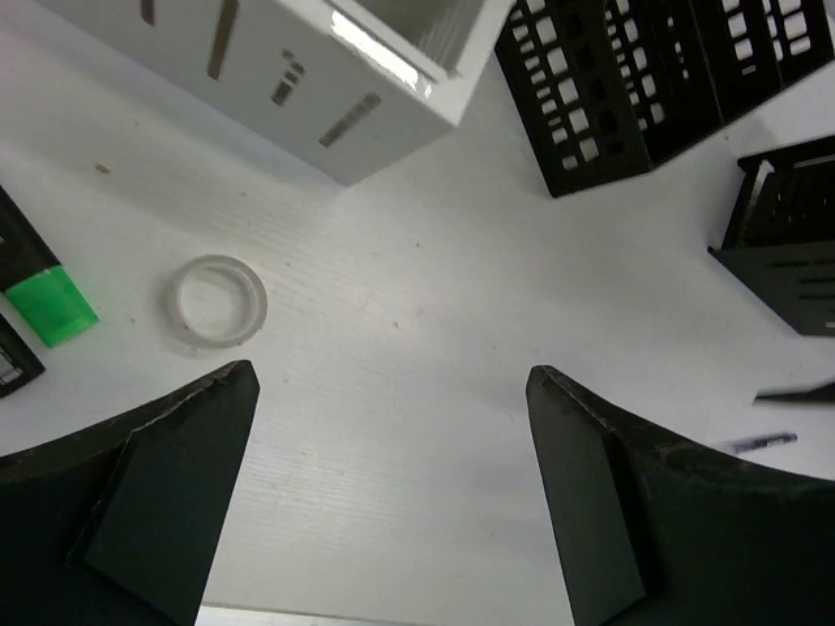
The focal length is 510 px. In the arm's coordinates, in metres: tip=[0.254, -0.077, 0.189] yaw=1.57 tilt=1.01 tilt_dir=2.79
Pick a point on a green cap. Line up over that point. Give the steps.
Green cap: pixel (50, 303)
Where the gripper would land: (258, 355)
Gap right in the picture ≈ -0.102 m
Gap up in the picture ≈ 0.027 m
Picture right, in the arm's axes = (cos(yaw), sin(yaw)) = (cos(1.57), sin(1.57)) = (0.001, 1.000)
Picture up, in the arm's axes = (-sin(yaw), cos(yaw)) = (-1.000, 0.001)
Move = gap right × picture right + gap up × picture up = -0.102 × (0.001, 1.000) + 0.027 × (-1.000, 0.001) = (-0.027, -0.102) m
New position = tip + move = (0.254, -0.077) + (-0.027, -0.102) = (0.227, -0.179) m
Distance to move = √((-0.027)² + (-0.102)²) = 0.106 m
Lined up before the move (within 0.02 m)? 0.106 ≥ 0.02, so no
